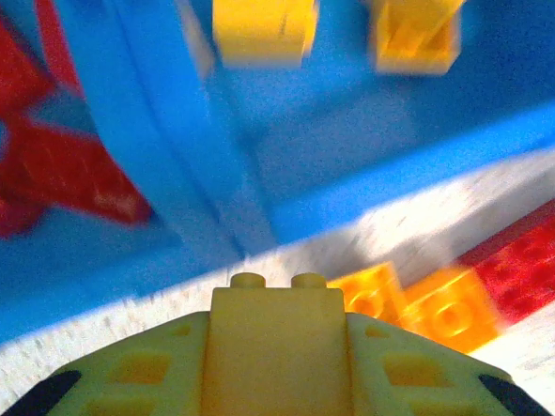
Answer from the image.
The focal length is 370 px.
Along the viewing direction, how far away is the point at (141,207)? I'd say 0.158 meters.
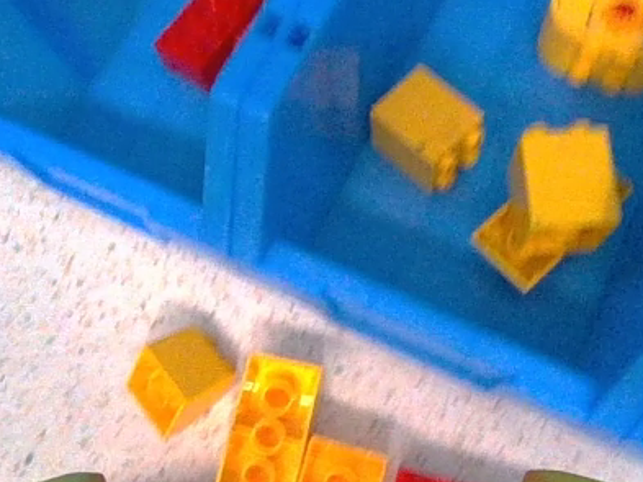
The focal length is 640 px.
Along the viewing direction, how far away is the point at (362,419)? I'd say 0.276 meters.
